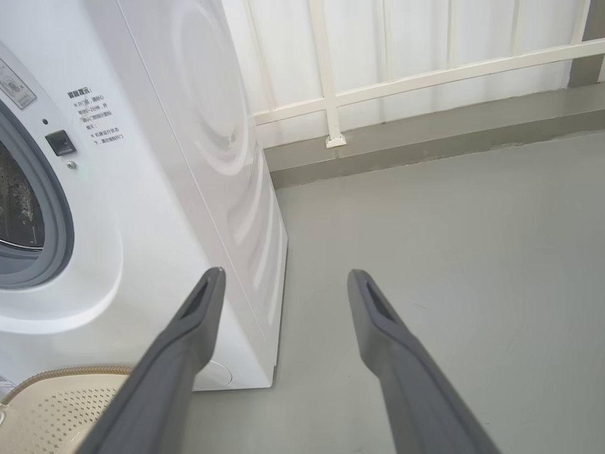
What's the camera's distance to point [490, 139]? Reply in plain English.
From the viewpoint of this photo, point [490, 139] is 999 millimeters away.
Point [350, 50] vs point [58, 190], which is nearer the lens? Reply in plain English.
For point [350, 50] versus point [58, 190], closer to the camera is point [58, 190].
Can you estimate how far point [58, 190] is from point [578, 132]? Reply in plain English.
Point [578, 132] and point [58, 190] are 1303 millimeters apart.
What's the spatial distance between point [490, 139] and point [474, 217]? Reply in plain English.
The vector from point [490, 139] to point [474, 217] has a length of 386 millimeters.
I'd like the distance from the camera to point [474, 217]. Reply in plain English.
Along the camera's viewing axis, point [474, 217] is 762 millimeters out.
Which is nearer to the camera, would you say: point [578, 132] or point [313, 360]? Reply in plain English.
Of point [578, 132] and point [313, 360], the one in front from the camera's view is point [313, 360].
